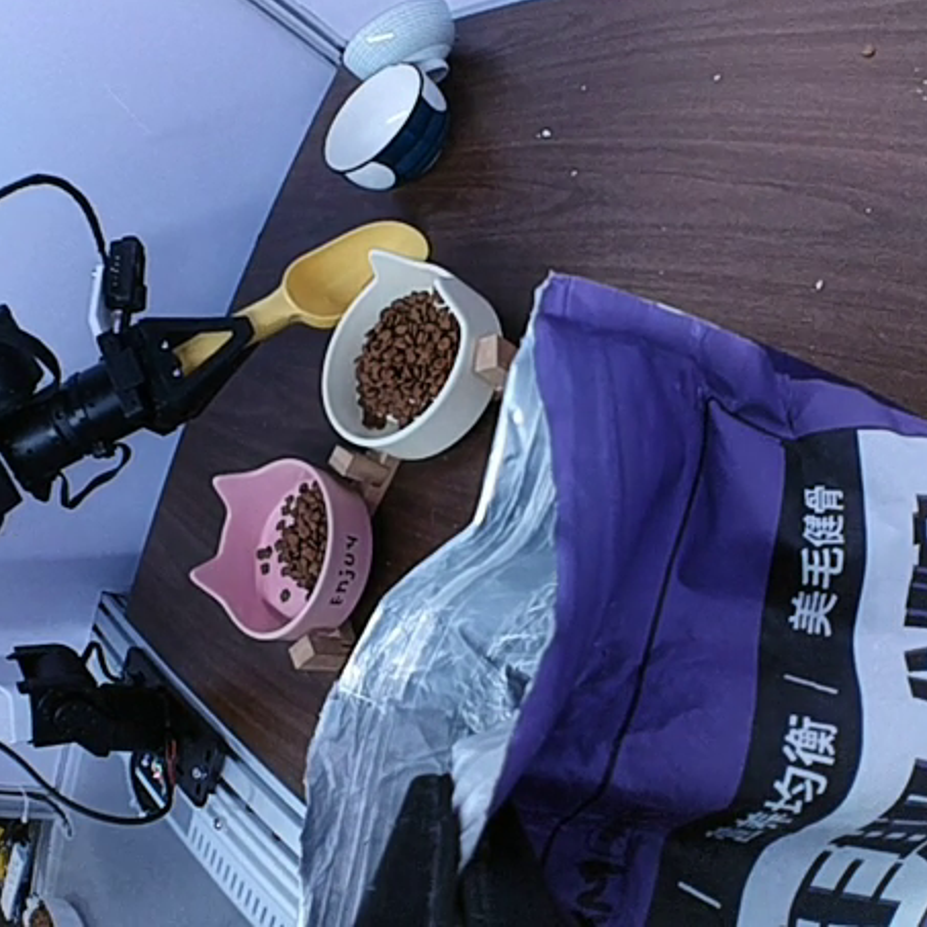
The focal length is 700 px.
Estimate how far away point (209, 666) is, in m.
0.561
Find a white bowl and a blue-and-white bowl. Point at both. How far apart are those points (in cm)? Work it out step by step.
White bowl: at (463, 400), depth ≈ 41.4 cm
Blue-and-white bowl: at (385, 138), depth ≈ 51.3 cm
Gap in the image plane ≈ 22.0 cm
Depth gap = 51.3 − 41.4 = 9.9 cm
Total distance = √(gap in the image plane² + depth gap²) = √(22.0² + 9.9²) = 24.1 cm
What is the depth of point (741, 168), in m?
0.376
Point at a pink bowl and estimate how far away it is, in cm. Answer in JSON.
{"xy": [254, 496], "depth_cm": 50.6}
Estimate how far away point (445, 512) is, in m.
0.443
